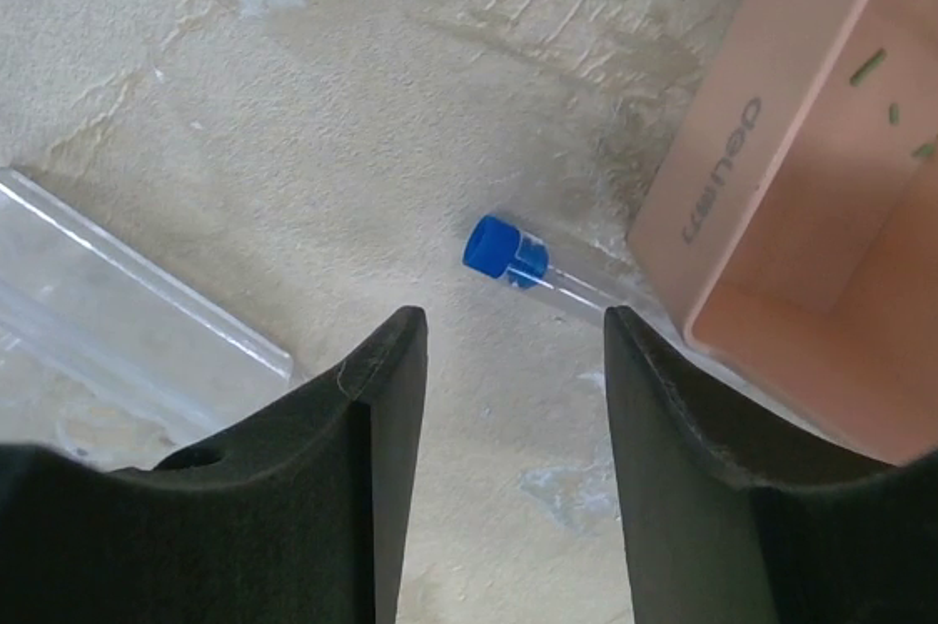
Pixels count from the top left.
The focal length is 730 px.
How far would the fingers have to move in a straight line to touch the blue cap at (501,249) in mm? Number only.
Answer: 20
